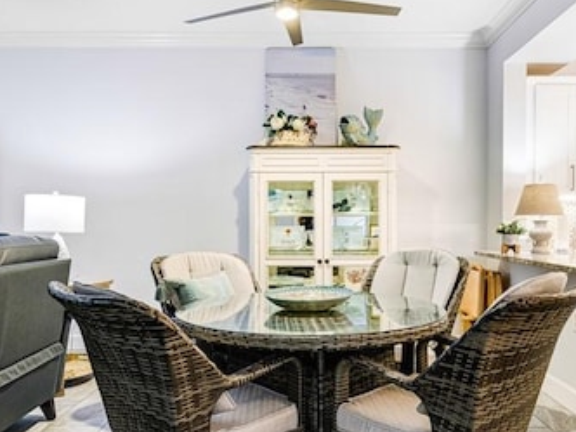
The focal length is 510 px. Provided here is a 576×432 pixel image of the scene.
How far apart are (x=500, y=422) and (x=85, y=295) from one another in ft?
4.06

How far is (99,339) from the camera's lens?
1.51 meters

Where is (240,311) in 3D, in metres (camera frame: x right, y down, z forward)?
(-0.19, 0.40, 2.09)

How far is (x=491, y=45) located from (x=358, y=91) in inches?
43.9

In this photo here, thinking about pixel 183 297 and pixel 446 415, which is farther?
pixel 183 297

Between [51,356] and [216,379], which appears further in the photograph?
[51,356]

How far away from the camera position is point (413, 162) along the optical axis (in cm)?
421

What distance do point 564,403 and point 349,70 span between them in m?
2.89

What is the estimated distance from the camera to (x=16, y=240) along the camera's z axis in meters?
2.46

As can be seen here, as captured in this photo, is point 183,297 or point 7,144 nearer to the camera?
point 183,297

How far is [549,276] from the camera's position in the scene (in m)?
1.50

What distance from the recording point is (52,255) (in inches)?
107

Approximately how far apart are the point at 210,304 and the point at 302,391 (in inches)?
27.3

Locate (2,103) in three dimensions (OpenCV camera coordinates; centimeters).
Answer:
(-232, -91, 431)

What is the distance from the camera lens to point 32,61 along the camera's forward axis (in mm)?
4307

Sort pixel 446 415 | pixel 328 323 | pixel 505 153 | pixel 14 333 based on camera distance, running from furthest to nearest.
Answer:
pixel 505 153 > pixel 14 333 > pixel 328 323 > pixel 446 415

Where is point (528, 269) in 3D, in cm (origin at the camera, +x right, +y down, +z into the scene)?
(166, 38, 345)

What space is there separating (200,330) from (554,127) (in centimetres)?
334

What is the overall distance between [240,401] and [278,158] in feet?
7.37

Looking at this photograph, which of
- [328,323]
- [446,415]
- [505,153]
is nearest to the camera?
[446,415]

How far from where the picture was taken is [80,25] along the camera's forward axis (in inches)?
160

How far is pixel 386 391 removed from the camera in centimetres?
181

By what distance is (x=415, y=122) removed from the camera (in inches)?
166
